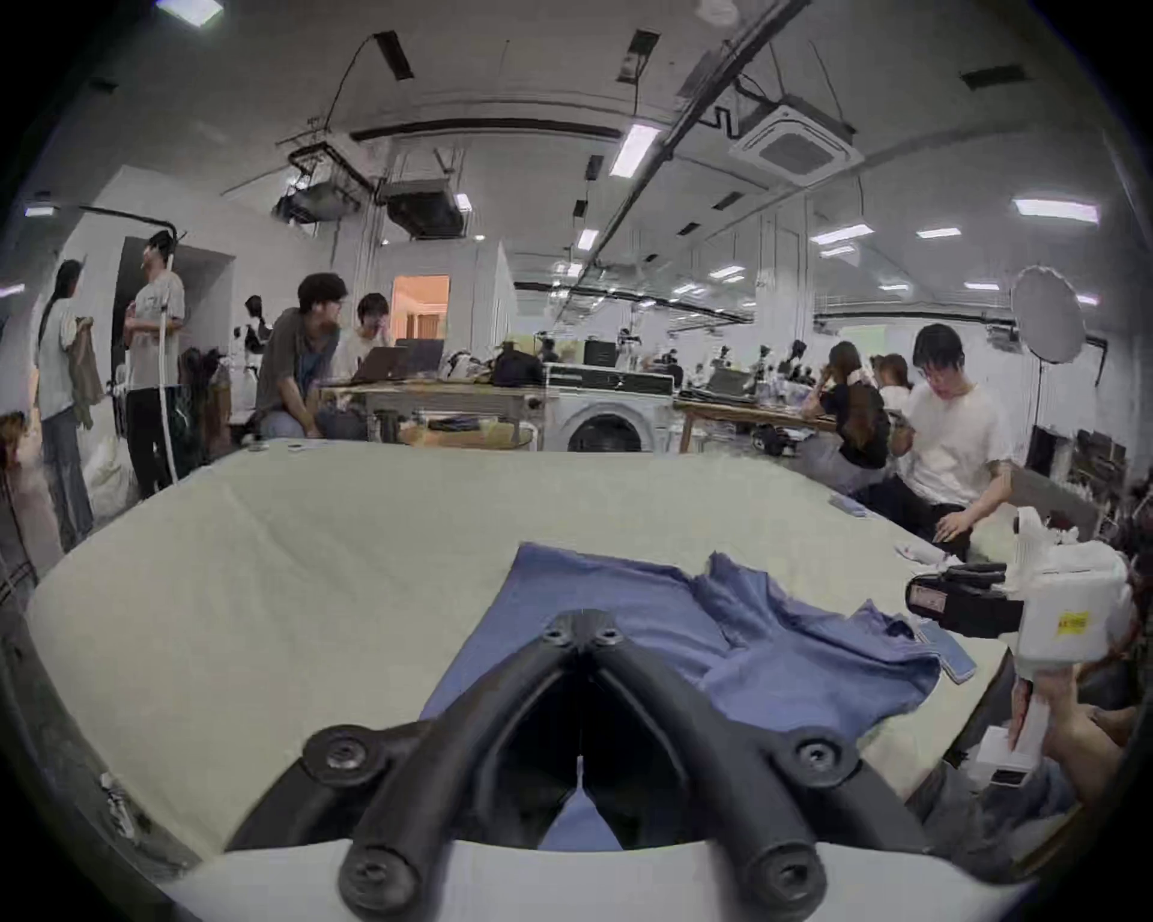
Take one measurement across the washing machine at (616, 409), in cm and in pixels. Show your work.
Real size ~ 58.3 cm
Opposite edges: (545, 407), (672, 411)
Apparent size = sqrt((672 - 545)**2 + (411 - 407)**2) = 127 px
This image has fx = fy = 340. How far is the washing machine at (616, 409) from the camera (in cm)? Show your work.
Distance = focal length * real size / apparent size = 340 * 58.3 / 127 = 156.1 cm
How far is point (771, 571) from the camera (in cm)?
49.4
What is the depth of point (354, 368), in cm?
188.6
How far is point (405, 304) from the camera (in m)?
5.344
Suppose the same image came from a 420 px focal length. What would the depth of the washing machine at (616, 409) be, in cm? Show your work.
Distance = focal length * real size / apparent size = 420 * 58.3 / 127 = 192.8 cm
